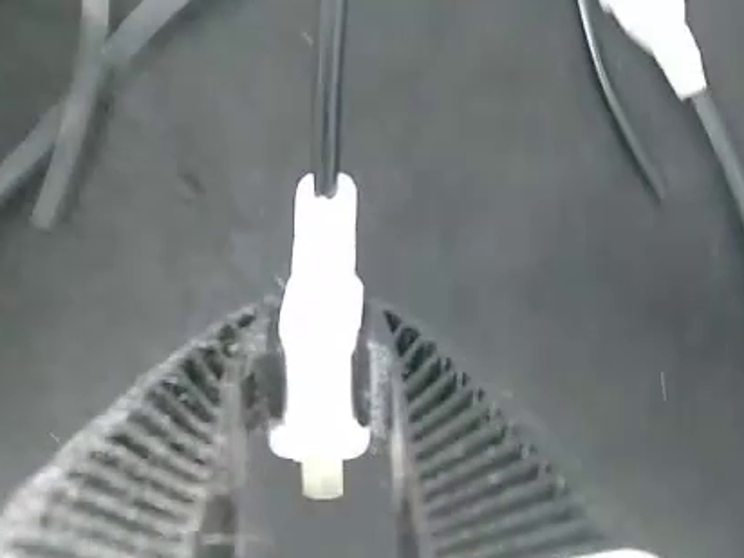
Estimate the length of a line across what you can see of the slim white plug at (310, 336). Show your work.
Physical size: about 1.2 cm
Edges: (279, 336), (360, 336)
Size in the image = 360 - 279 = 81 px
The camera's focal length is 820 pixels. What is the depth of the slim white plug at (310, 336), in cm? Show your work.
Distance from the camera = focal length * physical size / size in the image = 820 * 1.2 / 81 = 12.1 cm
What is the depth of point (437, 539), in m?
0.085
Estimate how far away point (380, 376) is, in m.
0.119
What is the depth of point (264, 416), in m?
0.118
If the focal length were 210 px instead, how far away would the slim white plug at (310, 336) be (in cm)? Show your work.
Distance from the camera = focal length * physical size / size in the image = 210 * 1.2 / 81 = 3.1 cm
